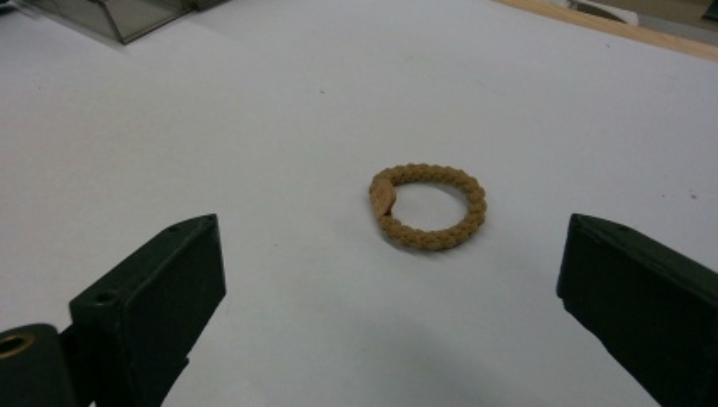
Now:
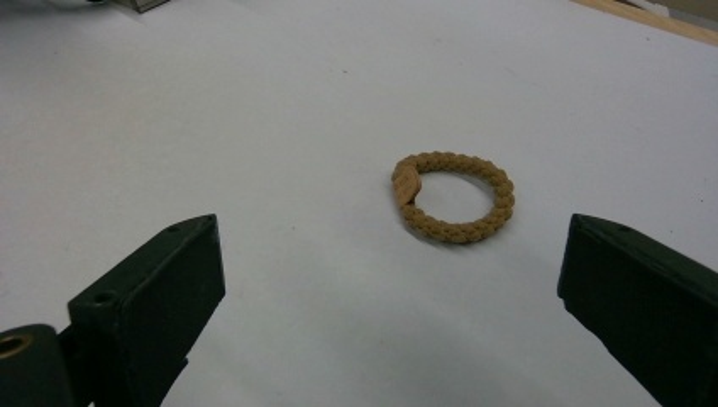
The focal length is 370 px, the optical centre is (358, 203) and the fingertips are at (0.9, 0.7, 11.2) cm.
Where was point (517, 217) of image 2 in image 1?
[490, 222]
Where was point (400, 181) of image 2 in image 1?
[376, 193]
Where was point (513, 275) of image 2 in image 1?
[489, 278]
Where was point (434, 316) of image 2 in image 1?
[414, 321]
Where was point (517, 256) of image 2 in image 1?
[493, 260]
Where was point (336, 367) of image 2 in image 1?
[321, 375]
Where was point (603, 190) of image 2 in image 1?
[571, 192]
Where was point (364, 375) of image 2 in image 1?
[349, 382]
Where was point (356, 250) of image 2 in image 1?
[337, 262]
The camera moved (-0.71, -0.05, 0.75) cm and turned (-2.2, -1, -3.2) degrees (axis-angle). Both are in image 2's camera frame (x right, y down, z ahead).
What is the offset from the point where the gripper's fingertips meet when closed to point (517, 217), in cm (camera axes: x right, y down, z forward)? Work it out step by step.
Same point in image 1: (490, 222)
Lens distortion: small
With the camera's turn undone = (490, 222) rotated by (2.2, 1, 3.2) degrees = (496, 215)
Shift in x = 496 - 517 = -21 px
Pixels from centre = 496 - 358 = 138 px
Depth = (focal length · move right - pixels from centre · move ahead) / shift = (370 · (-0.71) - 138 · 0.75) / (-21) = (-262.7 - 103.5) / (-21) = -366.2 / (-21) = 17.4 cm
Right of the camera = (x - centre x) · depth / focal length = (517 - 358) · 17.4 / 370 = 7.5 cm
Down from the camera = (y - centre y) · depth / focal length = (217 - 203) · 17.4 / 370 = 0.7 cm
Offset = (right, down, depth) - fingertips = (7.5, 0.7, 17.4) - (0.9, 0.7, 11.2) = (6.6, 0.0, 6.2) cm
Would the fingertips close on that exact spot? no
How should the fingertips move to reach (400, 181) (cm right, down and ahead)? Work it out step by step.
Same point in image 1: (376, 193)
Lens distortion: small
With the camera's turn undone = (376, 193) rotated by (2.2, 1, 3.2) degrees = (383, 180)
Shift in x = 383 - 400 = -17 px
Pixels from centre = 383 - 358 = 25 px
Depth = (focal length · move right - pixels from centre · move ahead) / shift = (370 · (-0.71) - 25 · 0.75) / (-17) = (-262.7 - 18.75) / (-17) = -281.45 / (-17) = 16.6 cm
Right of the camera = (x - centre x) · depth / focal length = (400 - 358) · 16.6 / 370 = 1.9 cm
Down from the camera = (y - centre y) · depth / focal length = (181 - 203) · 16.6 / 370 = -1.0 cm
Offset = (right, down, depth) - fingertips = (1.9, -1.0, 16.6) - (0.9, 0.7, 11.2) = (1.0, -1.7, 5.4) cm
Would the fingertips close on that exact spot? no
